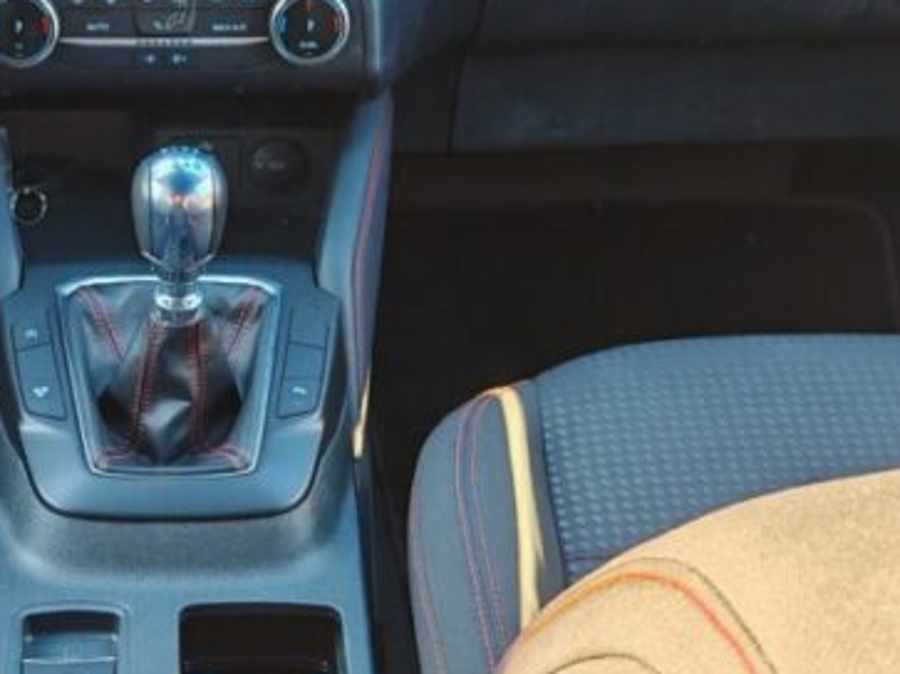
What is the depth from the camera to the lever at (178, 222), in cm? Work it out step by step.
Edges: (178, 144), (178, 319)
Physical size parallel to the image plane ≈ 9.1 cm
Apparent size = 319 - 144 = 175 px
Focal length ≈ 1980 px
Depth = focal length · physical size / apparent size = 1980 · 9.1 / 175 = 103.0 cm
